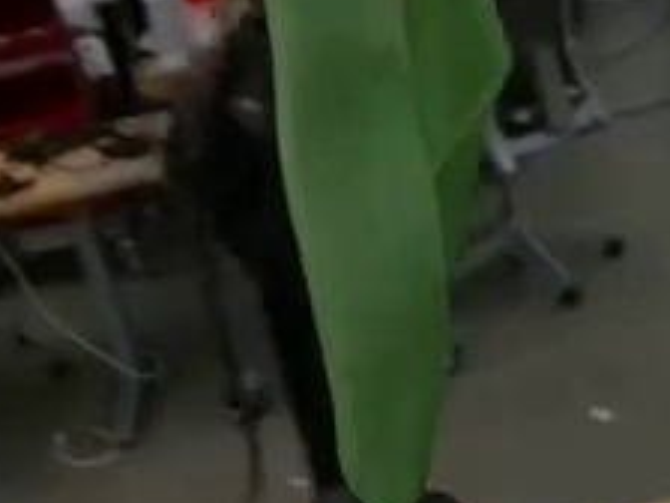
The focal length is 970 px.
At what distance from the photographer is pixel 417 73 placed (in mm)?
126

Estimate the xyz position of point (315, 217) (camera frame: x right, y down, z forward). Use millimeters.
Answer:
(-2, -4, 110)

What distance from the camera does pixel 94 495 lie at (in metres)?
2.510

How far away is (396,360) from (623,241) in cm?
346.2

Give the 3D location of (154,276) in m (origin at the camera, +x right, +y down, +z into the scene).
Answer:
(-0.726, 0.108, 3.885)

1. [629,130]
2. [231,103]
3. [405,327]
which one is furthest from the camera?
[629,130]

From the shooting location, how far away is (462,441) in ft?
7.992

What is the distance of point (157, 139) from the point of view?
108.28 inches

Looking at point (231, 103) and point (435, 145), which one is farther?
point (231, 103)

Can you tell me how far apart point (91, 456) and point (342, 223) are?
8.997 ft

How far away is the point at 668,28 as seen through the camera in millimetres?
5842

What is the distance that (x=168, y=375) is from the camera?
3.080 meters

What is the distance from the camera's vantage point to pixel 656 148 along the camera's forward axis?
4.292 meters

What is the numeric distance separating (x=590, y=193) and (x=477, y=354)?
133.7cm

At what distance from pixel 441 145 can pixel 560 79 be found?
305.5 centimetres

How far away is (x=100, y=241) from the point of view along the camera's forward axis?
2937mm

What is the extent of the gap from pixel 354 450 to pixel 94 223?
287.6 centimetres

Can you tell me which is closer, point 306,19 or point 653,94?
point 306,19

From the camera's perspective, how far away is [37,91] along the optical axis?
144.98 inches

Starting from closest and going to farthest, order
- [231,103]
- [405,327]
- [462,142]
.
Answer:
[405,327]
[462,142]
[231,103]

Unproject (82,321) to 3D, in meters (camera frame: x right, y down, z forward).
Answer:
(-0.925, 0.260, 3.521)

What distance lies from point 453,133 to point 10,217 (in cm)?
244.0

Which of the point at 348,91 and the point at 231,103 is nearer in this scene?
the point at 348,91
